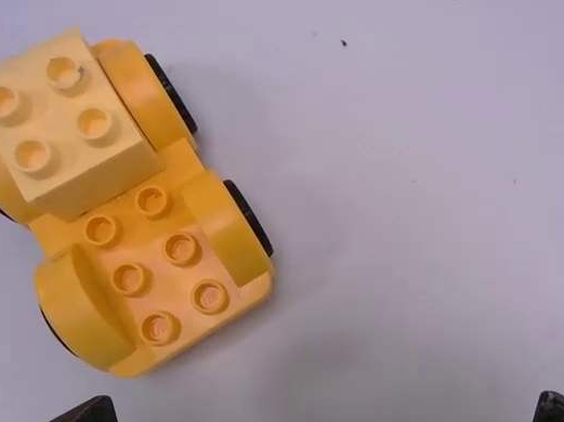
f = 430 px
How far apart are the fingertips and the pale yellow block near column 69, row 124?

95mm.

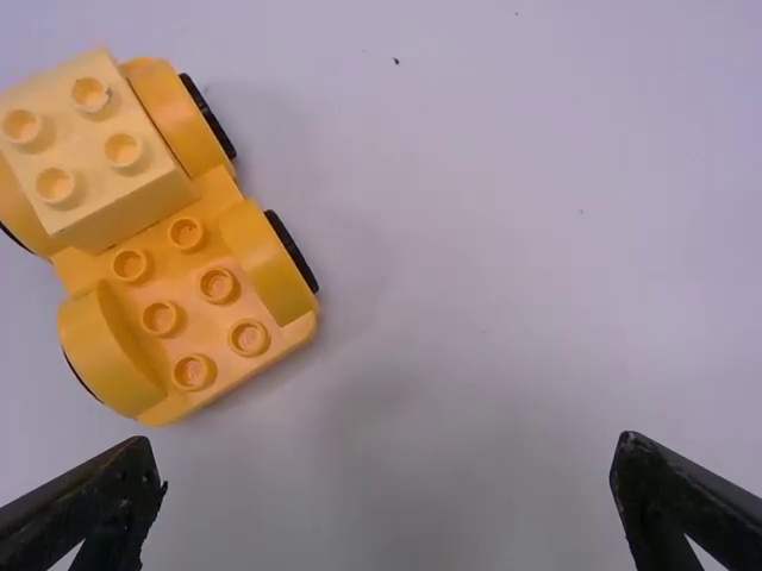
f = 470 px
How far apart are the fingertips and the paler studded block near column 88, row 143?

98mm.

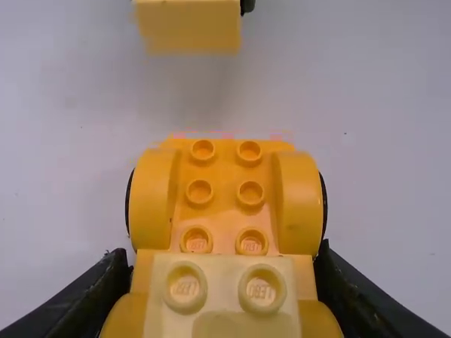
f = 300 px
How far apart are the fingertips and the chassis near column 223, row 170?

31mm.

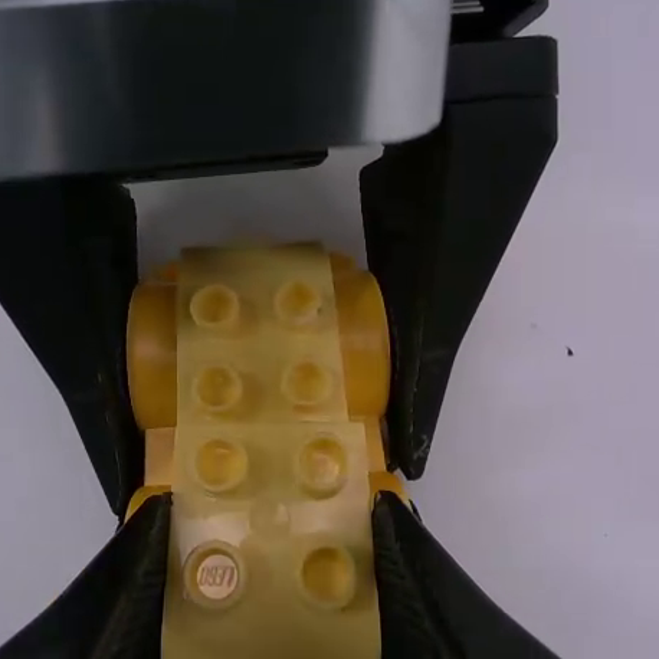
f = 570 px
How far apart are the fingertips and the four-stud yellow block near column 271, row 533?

9mm.

